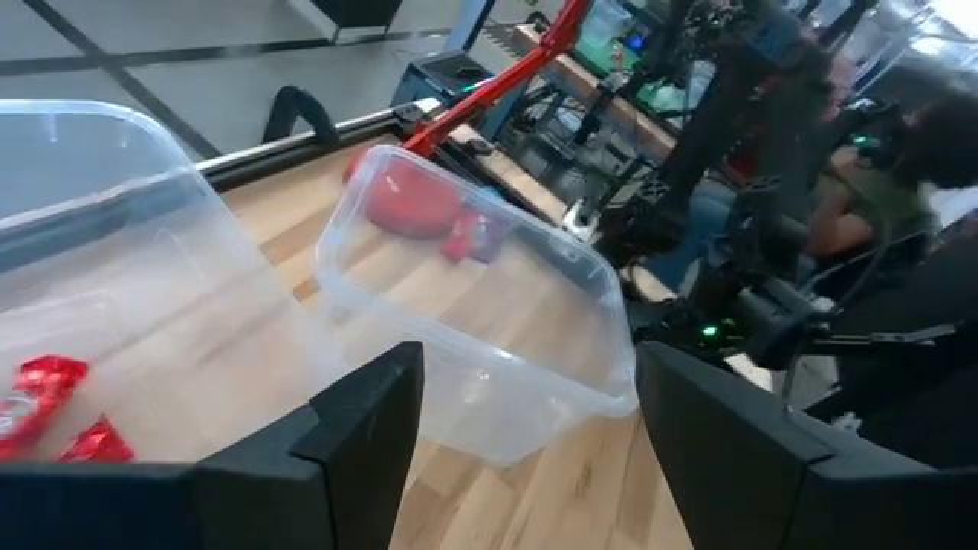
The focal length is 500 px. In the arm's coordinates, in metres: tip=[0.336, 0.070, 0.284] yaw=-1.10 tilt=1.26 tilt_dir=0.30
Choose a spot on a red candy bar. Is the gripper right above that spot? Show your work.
Red candy bar: pixel (49, 376)
Going straight down, the gripper lands: below the picture
Gap right in the picture ≈ -0.177 m
Gap up in the picture ≈ 0.122 m
Picture right, in the arm's axes = (cos(yaw), sin(yaw)) = (cos(-1.10), sin(-1.10)) = (0.454, -0.891)
Picture up, in the arm's axes = (-sin(yaw), cos(yaw)) = (0.891, 0.454)
Move = gap right · picture right + gap up · picture up = -0.177 · (0.454, -0.891) + 0.122 · (0.891, 0.454) = (0.028, 0.213) m
New position = tip + move = (0.336, 0.070) + (0.028, 0.213) = (0.364, 0.283) m
Length of the move = √(0.028² + 0.213²) = 0.215 m
Lined up (within 0.02 m)? 0.215 ≥ 0.02, so no
